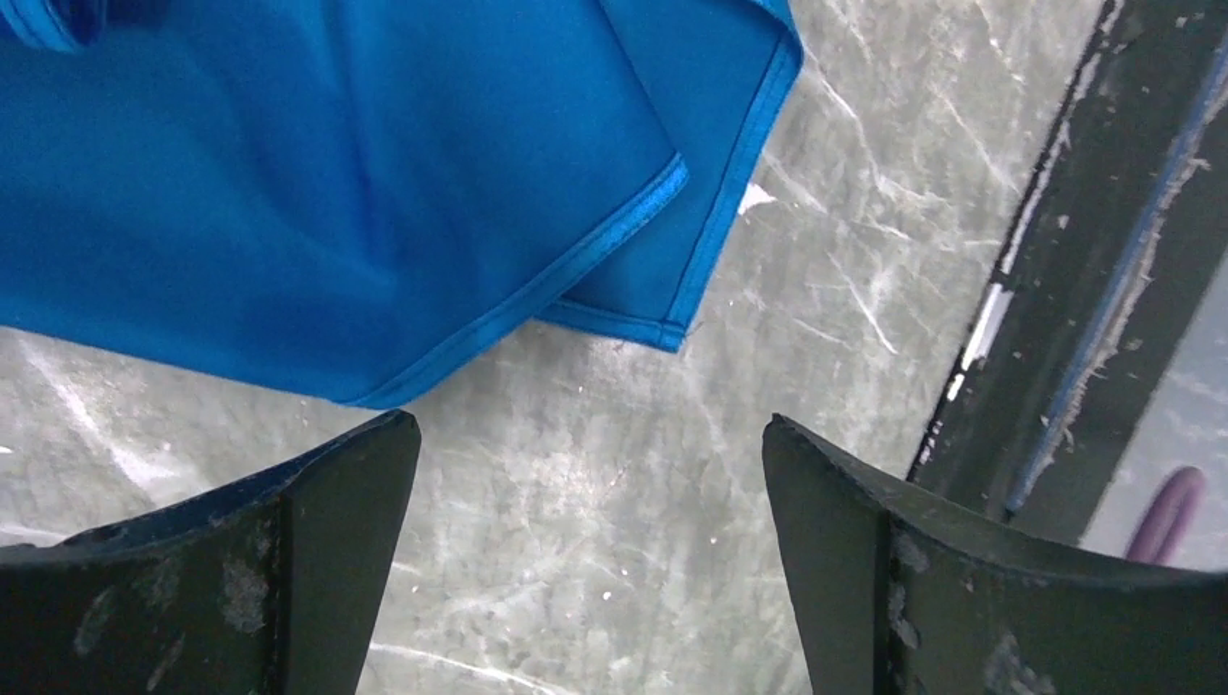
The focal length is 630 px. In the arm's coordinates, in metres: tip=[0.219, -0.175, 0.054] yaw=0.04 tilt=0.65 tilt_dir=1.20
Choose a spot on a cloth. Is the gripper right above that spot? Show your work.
Cloth: at (326, 184)
Going straight down, the gripper lands at: (548, 364)
Offset right in the picture: about -0.056 m
Offset up in the picture: about 0.053 m
Picture right, in the arm's axes = (cos(yaw), sin(yaw)) = (cos(0.04), sin(0.04)) = (0.999, 0.040)
Picture up, in the arm's axes = (-sin(yaw), cos(yaw)) = (-0.040, 0.999)
Move = offset right * picture right + offset up * picture up = -0.056 * (0.999, 0.040) + 0.053 * (-0.040, 0.999) = (-0.058, 0.051) m
Goal = tip + move = (0.219, -0.175) + (-0.058, 0.051) = (0.161, -0.124) m
Length of the move = sqrt((-0.058)^2 + 0.051^2) = 0.077 m
Lined up (within 0.02 m)? 0.077 >= 0.02, so no
